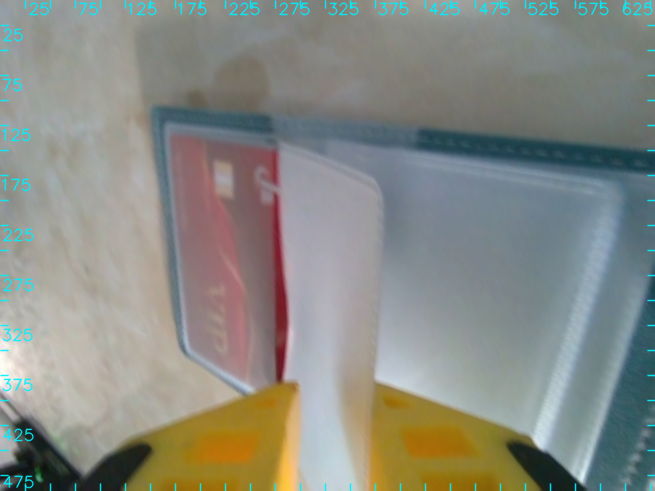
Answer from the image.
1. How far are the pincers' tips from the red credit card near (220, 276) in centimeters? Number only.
7.6
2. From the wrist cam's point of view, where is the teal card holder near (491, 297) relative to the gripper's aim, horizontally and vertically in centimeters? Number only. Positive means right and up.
(3.7, 2.2)
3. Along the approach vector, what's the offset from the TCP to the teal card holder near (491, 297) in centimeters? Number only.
1.0
